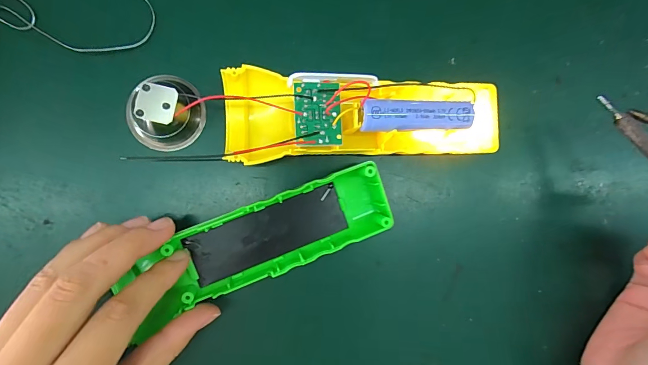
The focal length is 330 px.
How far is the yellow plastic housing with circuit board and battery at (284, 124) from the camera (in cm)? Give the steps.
Edge pixels: (225, 116), (497, 102)
Actual size ≈ 15.9 cm
Apparent size = √((497 − 225)² + (116 − 102)²) = 272 px
Depth = focal length × actual size / apparent size = 330 × 15.9 / 272 = 19.3 cm
